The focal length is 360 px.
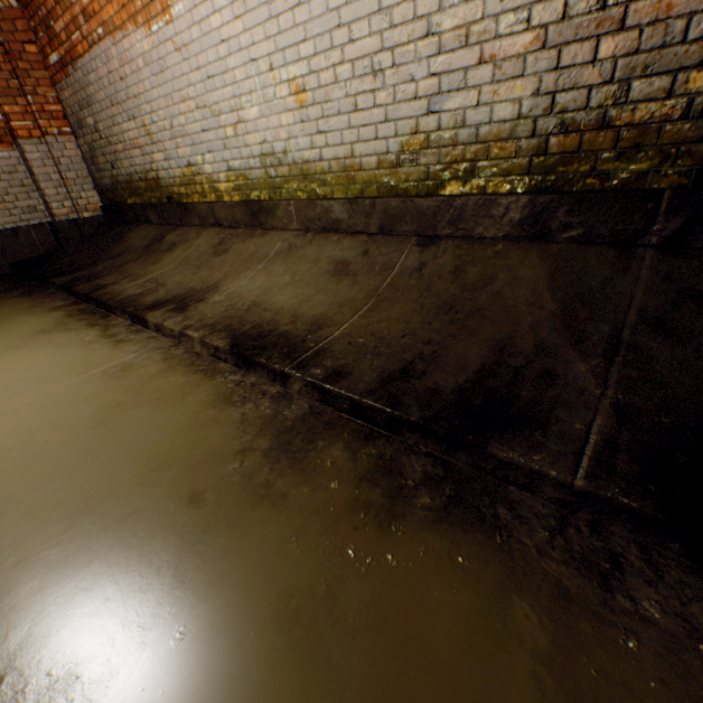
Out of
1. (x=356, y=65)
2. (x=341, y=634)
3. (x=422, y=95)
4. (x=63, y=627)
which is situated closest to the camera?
(x=341, y=634)

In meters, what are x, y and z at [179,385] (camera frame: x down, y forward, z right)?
(0.19, 1.97, -0.94)

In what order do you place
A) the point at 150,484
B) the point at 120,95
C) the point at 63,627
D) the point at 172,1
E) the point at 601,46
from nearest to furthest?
the point at 63,627, the point at 150,484, the point at 601,46, the point at 172,1, the point at 120,95

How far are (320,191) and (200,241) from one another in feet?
5.13

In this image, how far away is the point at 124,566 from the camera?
107cm

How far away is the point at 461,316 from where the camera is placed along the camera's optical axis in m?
1.86

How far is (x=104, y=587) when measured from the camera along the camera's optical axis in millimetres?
1022

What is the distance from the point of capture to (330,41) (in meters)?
2.39

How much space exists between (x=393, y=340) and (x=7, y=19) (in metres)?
6.73

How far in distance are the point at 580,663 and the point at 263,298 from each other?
7.79ft

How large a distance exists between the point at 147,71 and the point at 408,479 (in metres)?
4.73

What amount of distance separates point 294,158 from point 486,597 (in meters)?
3.18

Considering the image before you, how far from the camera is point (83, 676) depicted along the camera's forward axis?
0.84 meters

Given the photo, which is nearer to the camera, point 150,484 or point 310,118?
point 150,484

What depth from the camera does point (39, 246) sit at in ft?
18.2

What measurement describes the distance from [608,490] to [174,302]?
2896 mm

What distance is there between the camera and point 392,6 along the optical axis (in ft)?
6.82

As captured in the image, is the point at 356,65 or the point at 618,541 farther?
the point at 356,65

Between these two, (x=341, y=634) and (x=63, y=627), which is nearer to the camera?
(x=341, y=634)

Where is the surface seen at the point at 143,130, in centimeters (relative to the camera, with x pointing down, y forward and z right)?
(-259, 422, -243)

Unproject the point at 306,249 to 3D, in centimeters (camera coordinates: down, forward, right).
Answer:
(-82, 288, -36)

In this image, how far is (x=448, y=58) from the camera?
6.63 ft

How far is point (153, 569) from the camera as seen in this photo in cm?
105
